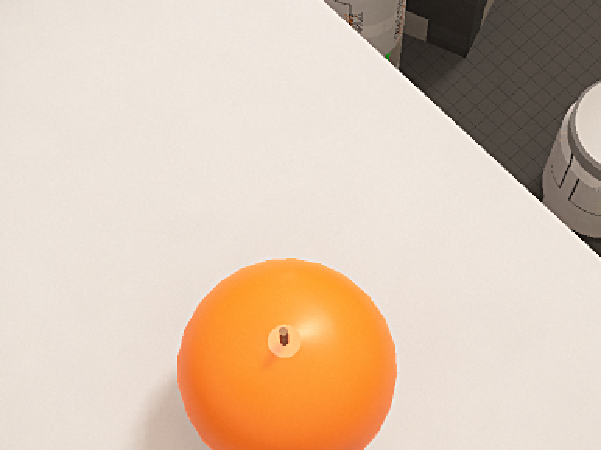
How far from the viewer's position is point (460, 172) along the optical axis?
45.9cm

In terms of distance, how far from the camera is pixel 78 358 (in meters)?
0.44

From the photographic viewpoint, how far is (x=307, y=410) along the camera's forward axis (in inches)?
14.74

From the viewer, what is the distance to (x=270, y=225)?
453 mm
